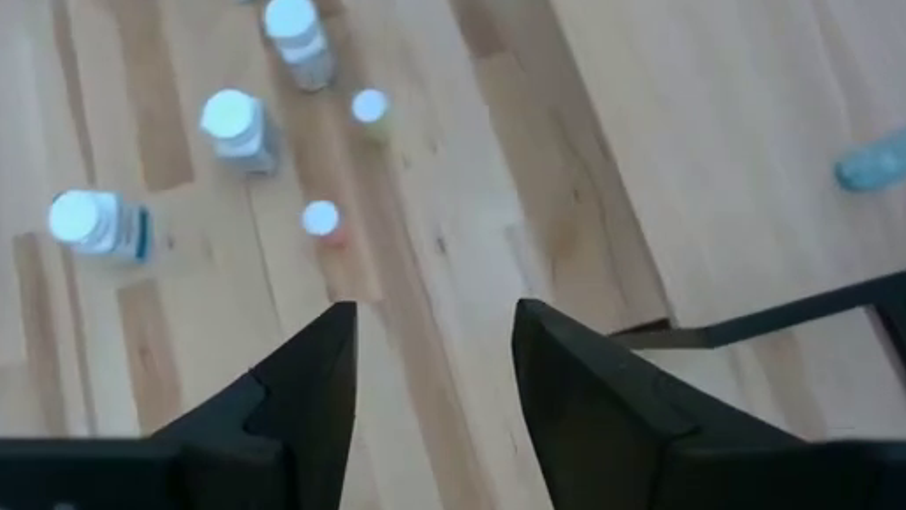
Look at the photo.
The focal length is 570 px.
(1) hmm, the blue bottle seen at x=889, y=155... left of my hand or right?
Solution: Should be right.
